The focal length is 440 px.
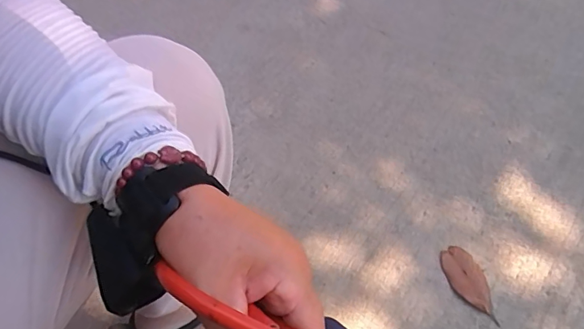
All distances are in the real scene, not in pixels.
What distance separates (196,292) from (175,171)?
7.7 centimetres

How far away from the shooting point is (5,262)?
0.370 m

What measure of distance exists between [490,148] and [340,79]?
34.6 cm

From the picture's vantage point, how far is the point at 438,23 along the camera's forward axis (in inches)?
41.20

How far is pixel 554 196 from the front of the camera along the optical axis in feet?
2.581

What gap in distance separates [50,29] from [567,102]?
37.12 inches

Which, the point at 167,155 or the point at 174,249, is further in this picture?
the point at 167,155

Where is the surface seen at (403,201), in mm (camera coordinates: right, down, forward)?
(209, 68, 817)

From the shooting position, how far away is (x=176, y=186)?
0.265 metres

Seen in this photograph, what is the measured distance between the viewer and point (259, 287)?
247 mm

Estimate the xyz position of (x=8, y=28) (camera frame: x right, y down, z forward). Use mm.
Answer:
(-193, -93, 310)

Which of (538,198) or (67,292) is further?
(538,198)

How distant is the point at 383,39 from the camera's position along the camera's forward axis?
1.037 metres

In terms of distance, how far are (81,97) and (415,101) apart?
0.769m

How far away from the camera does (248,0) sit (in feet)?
3.866

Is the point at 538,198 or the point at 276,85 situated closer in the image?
the point at 538,198

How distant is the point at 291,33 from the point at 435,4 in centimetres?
37.0

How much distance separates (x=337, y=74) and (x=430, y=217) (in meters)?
0.381

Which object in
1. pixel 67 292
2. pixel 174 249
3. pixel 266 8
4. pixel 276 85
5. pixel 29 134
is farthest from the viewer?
pixel 266 8

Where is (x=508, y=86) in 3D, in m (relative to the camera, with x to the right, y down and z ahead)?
(0.464, -0.168, 0.916)

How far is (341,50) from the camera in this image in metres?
1.023

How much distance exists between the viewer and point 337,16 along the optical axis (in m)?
1.110

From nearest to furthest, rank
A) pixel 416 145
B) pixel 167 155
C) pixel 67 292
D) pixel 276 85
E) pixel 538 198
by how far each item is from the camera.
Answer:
pixel 167 155, pixel 67 292, pixel 538 198, pixel 416 145, pixel 276 85
